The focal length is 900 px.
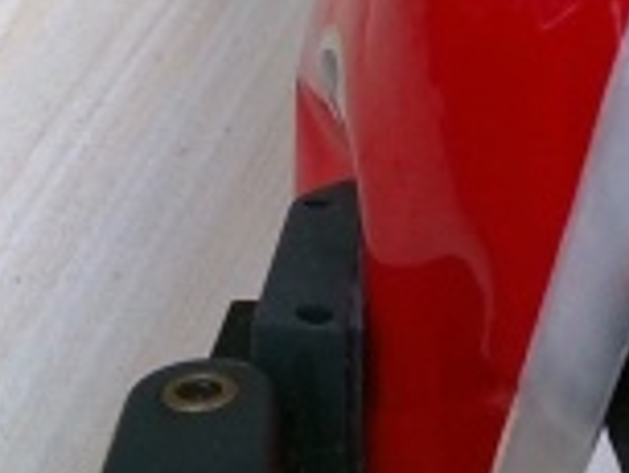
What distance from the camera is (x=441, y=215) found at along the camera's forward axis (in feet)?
0.252

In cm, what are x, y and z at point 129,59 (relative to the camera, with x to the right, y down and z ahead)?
(-4.3, -4.2, 21.9)

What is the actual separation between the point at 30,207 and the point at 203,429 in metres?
0.142

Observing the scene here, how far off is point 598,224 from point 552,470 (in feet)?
0.085

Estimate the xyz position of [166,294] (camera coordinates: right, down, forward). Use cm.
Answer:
(-3.1, 1.2, 19.5)

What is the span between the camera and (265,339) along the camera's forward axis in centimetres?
8.1

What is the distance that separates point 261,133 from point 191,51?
2.8 cm

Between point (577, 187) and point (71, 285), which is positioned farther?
point (71, 285)

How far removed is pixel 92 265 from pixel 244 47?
66 mm

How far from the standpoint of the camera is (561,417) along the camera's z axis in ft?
0.261

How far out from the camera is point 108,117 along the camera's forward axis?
0.697ft

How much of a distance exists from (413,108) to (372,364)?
2.6cm

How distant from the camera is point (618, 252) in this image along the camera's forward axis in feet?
0.238

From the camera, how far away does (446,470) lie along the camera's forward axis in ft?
0.274

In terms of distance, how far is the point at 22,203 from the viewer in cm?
20.2

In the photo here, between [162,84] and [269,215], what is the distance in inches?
1.66

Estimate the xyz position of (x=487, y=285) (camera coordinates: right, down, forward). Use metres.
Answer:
(0.015, 0.004, 0.076)

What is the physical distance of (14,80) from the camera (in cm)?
21.4

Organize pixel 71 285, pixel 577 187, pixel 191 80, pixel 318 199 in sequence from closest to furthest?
pixel 577 187 < pixel 318 199 < pixel 71 285 < pixel 191 80

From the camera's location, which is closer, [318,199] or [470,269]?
[470,269]

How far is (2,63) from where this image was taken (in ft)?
0.709

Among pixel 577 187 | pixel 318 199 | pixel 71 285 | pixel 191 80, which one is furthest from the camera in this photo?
pixel 191 80

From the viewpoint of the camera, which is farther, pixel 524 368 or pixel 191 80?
pixel 191 80
